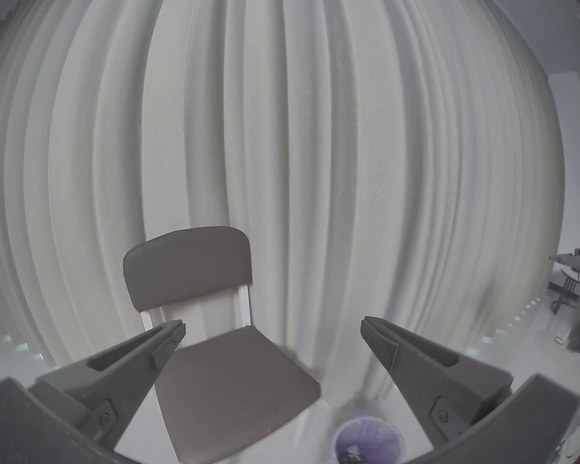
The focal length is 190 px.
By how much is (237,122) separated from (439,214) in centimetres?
65.5

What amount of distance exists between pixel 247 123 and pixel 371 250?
49.9 centimetres

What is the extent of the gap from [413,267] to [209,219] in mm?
652

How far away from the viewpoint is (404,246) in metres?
0.557

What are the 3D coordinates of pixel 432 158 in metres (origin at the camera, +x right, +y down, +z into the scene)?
(0.414, -0.205, 0.464)

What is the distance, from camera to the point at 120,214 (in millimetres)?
409

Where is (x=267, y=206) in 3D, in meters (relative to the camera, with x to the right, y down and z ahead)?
(-0.060, -0.069, 0.511)

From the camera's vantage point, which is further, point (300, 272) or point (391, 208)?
point (300, 272)

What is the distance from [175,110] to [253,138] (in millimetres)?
249

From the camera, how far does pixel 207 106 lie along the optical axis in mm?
462

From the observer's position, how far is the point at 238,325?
0.709m

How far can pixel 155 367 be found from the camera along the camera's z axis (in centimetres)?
5.9

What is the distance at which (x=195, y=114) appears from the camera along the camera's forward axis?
0.451 meters

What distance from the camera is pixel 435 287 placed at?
1.872 feet

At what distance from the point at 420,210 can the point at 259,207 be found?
46.5 cm

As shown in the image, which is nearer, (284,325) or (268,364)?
(268,364)

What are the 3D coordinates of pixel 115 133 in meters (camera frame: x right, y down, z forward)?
(-0.464, -0.266, 0.351)

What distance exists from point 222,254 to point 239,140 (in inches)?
13.45

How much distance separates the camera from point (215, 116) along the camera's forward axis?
1.598 feet

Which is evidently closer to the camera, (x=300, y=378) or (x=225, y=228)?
(x=300, y=378)

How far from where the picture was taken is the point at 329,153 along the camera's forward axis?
43.0cm
